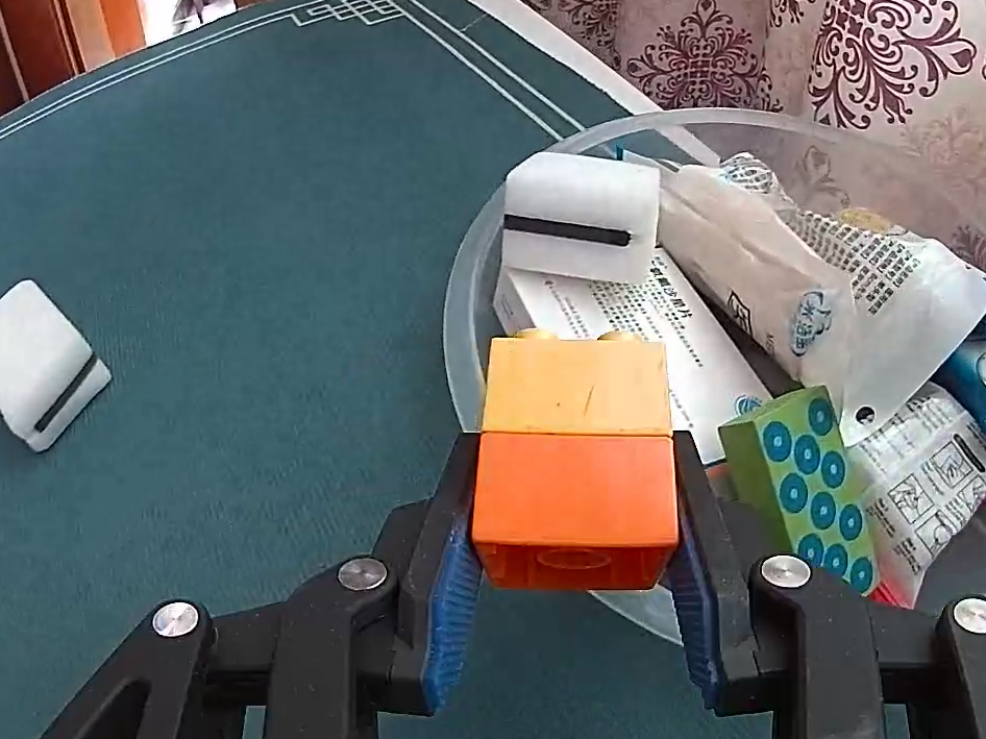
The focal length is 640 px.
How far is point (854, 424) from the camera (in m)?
0.170
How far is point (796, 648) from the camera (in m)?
0.064
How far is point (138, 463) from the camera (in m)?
0.174
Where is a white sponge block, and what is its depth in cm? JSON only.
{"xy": [577, 216], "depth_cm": 18.1}
